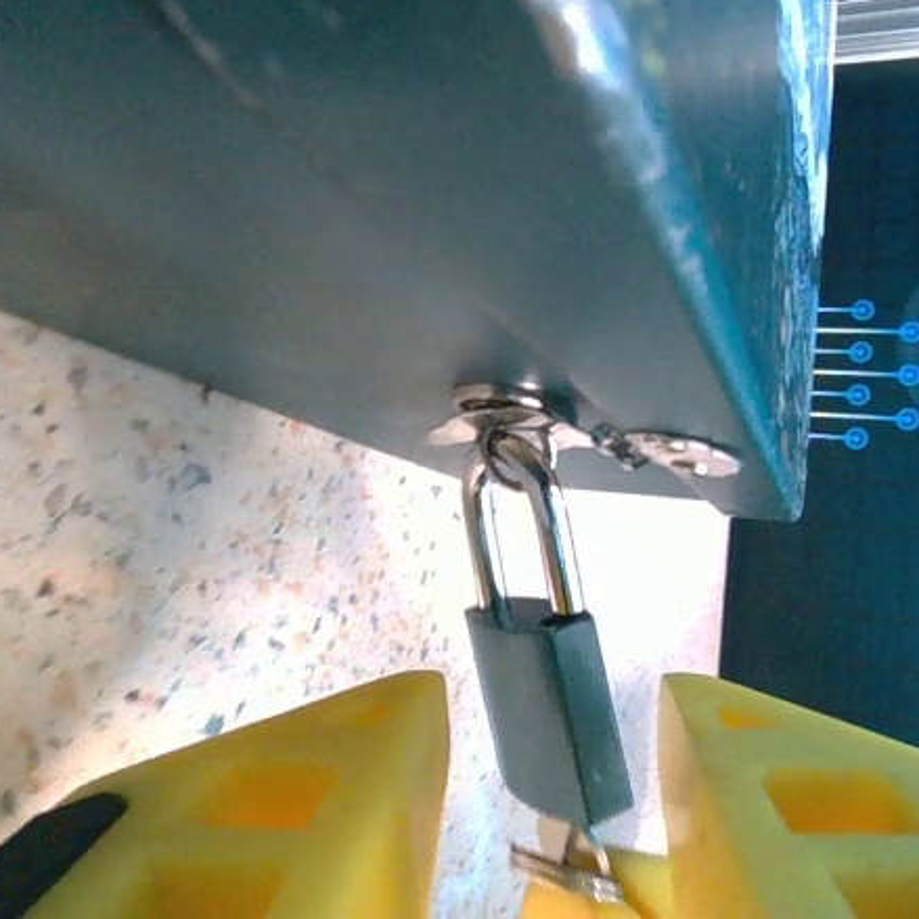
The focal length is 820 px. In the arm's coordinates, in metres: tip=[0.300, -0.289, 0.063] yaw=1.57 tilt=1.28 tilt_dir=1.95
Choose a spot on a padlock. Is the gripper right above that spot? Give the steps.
Padlock: pixel (536, 647)
Spot straight below the gripper: (551, 714)
Offset right in the picture ≈ 0.003 m
Offset up in the picture ≈ 0.006 m
Picture right, in the arm's axes = (cos(yaw), sin(yaw)) = (cos(1.57), sin(1.57)) = (0.001, 1.000)
Picture up, in the arm's axes = (-sin(yaw), cos(yaw)) = (-1.000, 0.001)
Move = offset right × picture right + offset up × picture up = 0.003 × (0.001, 1.000) + 0.006 × (-1.000, 0.001) = (-0.006, 0.003) m
Target = tip + move = (0.300, -0.289) + (-0.006, 0.003) = (0.294, -0.286) m
Length of the move = √((-0.006)² + 0.003²) = 0.007 m
Lined up (within 0.02 m)? 0.007 < 0.02, so yes
